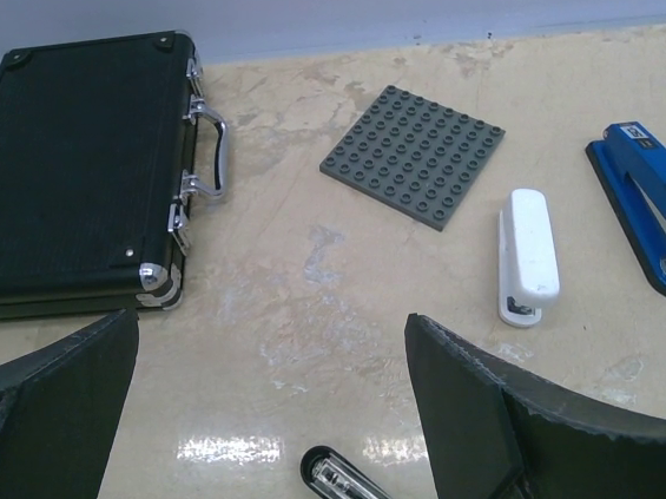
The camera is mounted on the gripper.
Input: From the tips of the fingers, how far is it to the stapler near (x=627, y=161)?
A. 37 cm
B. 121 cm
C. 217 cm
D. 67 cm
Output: A.
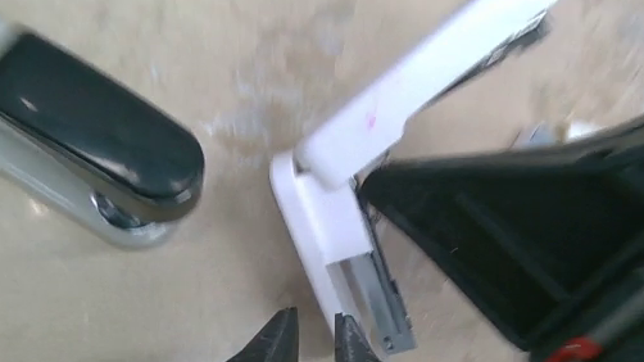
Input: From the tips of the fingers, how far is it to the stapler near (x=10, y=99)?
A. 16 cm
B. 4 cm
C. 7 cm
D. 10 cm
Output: D.
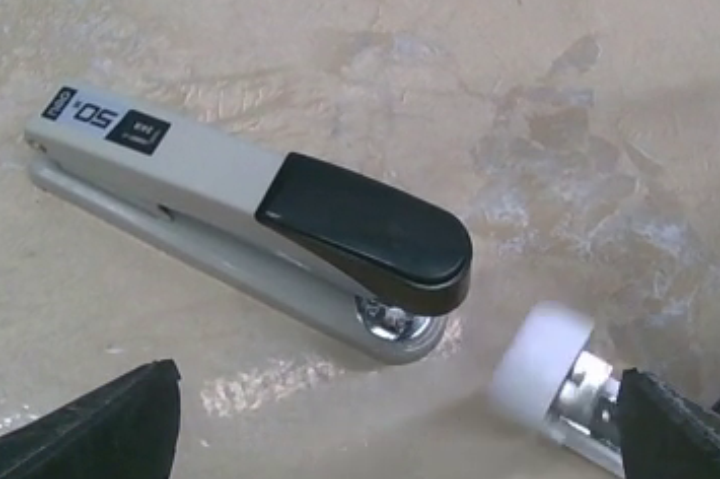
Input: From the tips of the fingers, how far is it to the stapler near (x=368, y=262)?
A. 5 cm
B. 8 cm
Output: B.
